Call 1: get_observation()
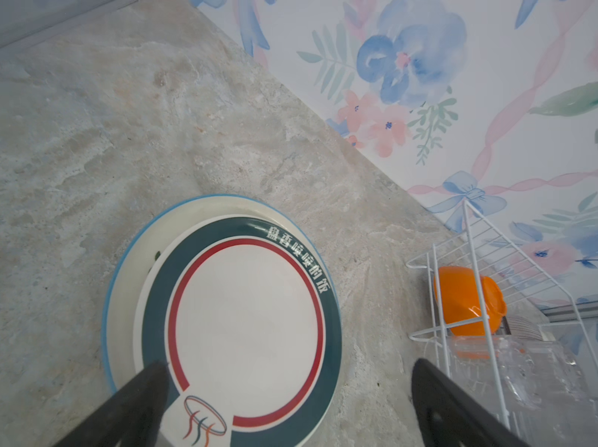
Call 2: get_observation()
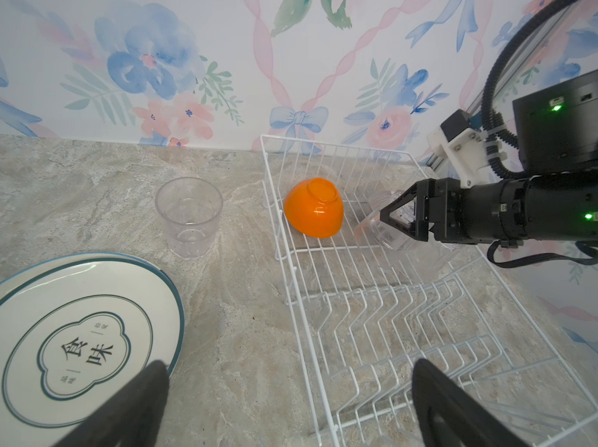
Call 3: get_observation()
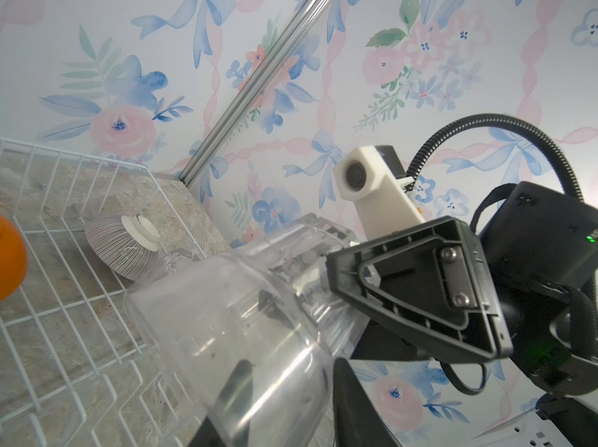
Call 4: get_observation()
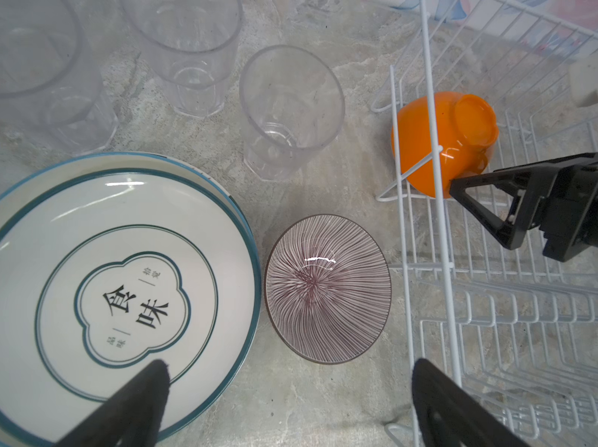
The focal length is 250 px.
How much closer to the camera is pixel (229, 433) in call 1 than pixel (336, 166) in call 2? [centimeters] 48.6 cm
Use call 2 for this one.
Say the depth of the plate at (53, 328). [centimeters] 24.4 cm
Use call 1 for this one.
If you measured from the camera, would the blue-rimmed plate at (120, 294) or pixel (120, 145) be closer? The blue-rimmed plate at (120, 294)
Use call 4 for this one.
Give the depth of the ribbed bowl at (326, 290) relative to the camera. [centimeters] 25.2 cm
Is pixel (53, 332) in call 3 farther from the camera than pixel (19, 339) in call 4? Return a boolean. True
